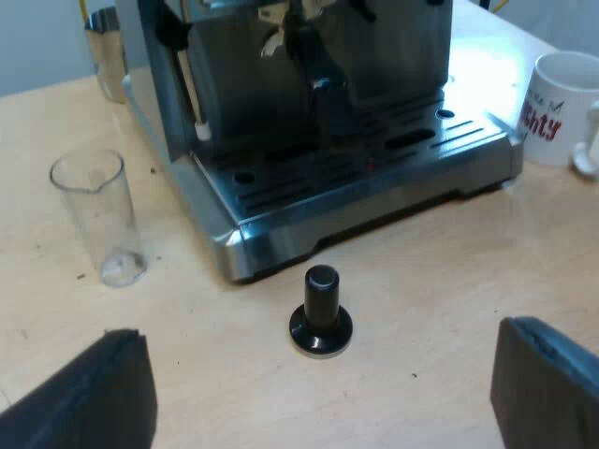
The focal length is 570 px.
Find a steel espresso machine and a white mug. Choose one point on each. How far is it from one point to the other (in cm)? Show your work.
Steel espresso machine: pixel (298, 119), depth ≈ 55.7 cm
White mug: pixel (560, 109), depth ≈ 55.6 cm
Gap in the image plane ≈ 25.5 cm
Depth gap = 55.7 - 55.6 = 0.1 cm
Straight-line distance = √(gap in the image plane² + depth gap²) = √(25.5² + 0.1²) = 25.5 cm
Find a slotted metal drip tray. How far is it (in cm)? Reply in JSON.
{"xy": [256, 181], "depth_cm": 49.5}
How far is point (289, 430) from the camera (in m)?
0.39
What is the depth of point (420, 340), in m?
0.44
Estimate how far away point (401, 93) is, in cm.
60.0
